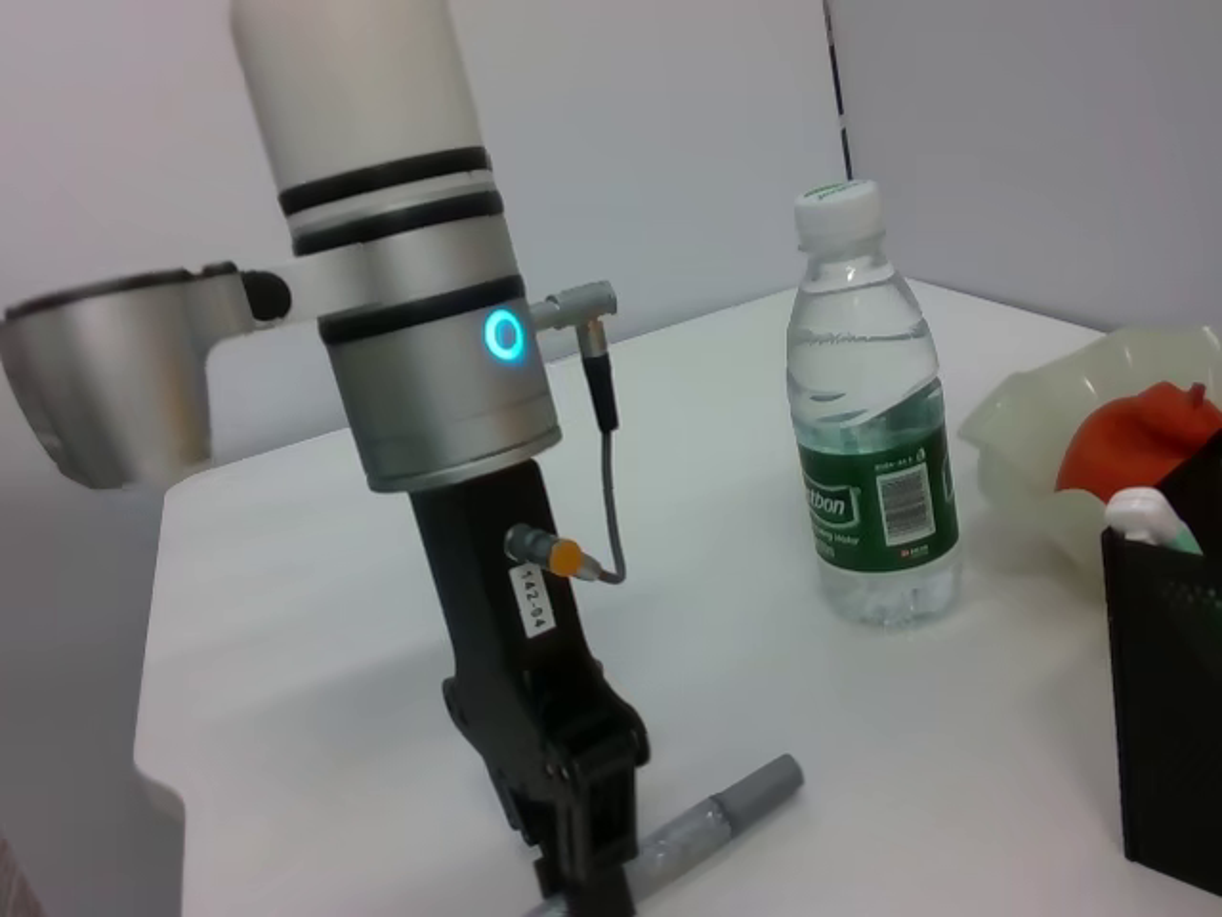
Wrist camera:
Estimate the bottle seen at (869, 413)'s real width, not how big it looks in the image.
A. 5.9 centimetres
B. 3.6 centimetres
A
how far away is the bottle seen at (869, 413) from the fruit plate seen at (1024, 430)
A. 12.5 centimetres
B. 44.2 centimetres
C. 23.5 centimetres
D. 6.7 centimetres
A
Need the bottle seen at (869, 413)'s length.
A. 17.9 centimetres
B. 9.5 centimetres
A
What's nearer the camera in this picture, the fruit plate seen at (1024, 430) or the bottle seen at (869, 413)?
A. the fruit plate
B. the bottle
B
